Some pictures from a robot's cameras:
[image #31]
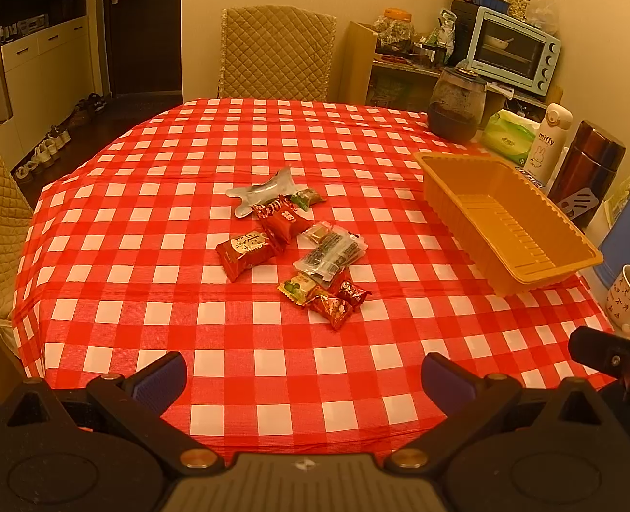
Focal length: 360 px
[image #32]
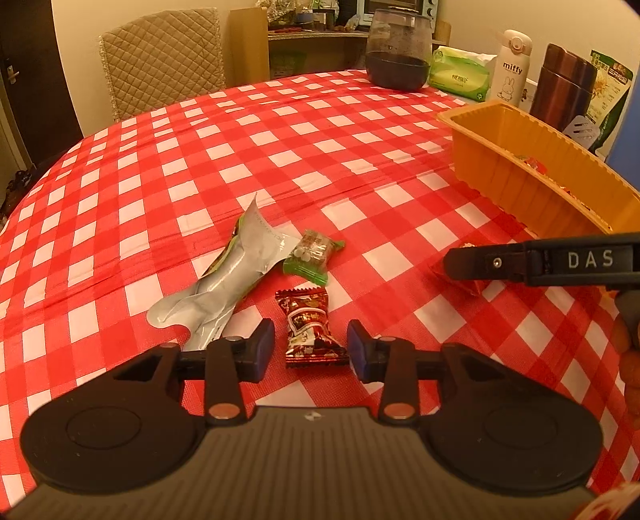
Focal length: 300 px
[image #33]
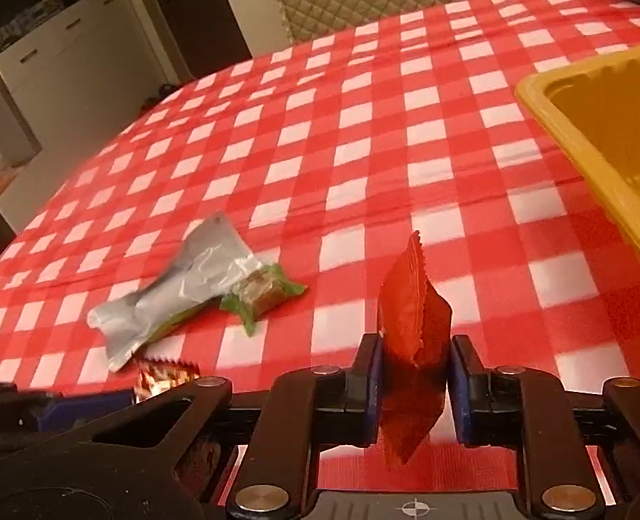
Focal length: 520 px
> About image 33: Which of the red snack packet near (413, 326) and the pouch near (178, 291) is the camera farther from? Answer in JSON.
{"result": "pouch"}
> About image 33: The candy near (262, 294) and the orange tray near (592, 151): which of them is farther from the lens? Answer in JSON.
{"result": "candy"}
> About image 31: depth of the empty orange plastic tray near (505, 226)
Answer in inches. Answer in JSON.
{"result_in": 21}
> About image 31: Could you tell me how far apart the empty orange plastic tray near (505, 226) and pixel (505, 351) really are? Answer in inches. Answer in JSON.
{"result_in": 10}
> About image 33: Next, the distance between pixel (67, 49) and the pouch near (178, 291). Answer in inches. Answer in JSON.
{"result_in": 100}
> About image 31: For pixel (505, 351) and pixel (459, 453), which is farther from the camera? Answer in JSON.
{"result": "pixel (505, 351)"}
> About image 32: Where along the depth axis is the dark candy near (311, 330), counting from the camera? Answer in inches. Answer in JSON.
{"result_in": 6}
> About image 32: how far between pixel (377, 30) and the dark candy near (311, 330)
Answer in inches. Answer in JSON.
{"result_in": 21}
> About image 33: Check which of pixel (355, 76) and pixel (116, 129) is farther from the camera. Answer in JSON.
{"result": "pixel (116, 129)"}
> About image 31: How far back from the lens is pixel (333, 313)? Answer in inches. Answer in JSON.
{"result_in": 14}
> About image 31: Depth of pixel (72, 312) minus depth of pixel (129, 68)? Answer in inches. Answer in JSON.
{"result_in": -91}
